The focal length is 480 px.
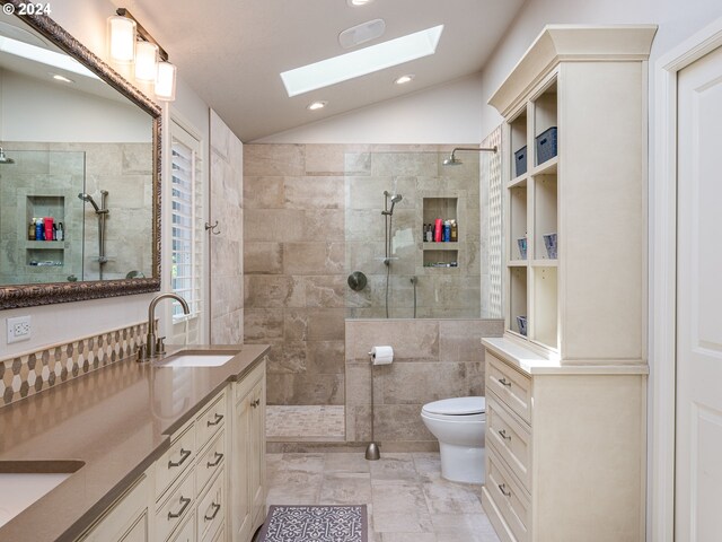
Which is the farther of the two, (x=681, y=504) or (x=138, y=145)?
(x=138, y=145)

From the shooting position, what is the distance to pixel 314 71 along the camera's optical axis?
12.1 ft

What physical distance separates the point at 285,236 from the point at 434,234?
1.56 metres

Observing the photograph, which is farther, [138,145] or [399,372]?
[399,372]

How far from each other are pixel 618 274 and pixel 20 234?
2137 millimetres

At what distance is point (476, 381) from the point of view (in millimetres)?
3564

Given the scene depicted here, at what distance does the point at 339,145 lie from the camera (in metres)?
4.51

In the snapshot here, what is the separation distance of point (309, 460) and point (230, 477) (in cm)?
157

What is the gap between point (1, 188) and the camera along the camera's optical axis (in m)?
1.40

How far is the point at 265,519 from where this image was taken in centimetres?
257

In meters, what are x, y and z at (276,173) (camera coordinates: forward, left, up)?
(4.56, 0.80, 0.93)

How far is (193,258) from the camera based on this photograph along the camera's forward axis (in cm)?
315

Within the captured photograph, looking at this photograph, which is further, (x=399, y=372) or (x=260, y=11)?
(x=399, y=372)

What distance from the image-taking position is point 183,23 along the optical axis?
232cm

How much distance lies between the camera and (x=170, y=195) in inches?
108

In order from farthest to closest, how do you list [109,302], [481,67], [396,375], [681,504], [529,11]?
[481,67] > [396,375] > [529,11] > [109,302] > [681,504]

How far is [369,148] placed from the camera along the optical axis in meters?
4.48

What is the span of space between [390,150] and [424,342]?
1875 mm

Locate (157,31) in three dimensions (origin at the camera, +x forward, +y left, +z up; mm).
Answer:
(2342, 999, 1177)

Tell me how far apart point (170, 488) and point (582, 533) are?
161 centimetres

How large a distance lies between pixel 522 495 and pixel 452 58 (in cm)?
316

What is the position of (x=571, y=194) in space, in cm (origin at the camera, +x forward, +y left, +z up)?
(193, -85, 31)

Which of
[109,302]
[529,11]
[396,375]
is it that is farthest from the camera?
[396,375]
